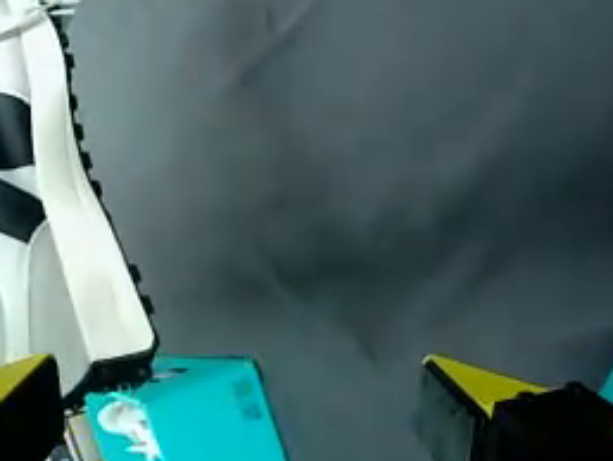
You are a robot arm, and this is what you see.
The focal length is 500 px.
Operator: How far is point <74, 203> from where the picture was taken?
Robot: I'd estimate 0.229 meters.
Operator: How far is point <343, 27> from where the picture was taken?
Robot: It's roughly 0.355 meters from the lens.
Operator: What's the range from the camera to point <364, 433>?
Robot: It's 0.438 meters away.
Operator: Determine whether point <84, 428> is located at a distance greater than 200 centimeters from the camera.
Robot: yes
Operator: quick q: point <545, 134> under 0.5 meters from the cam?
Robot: yes
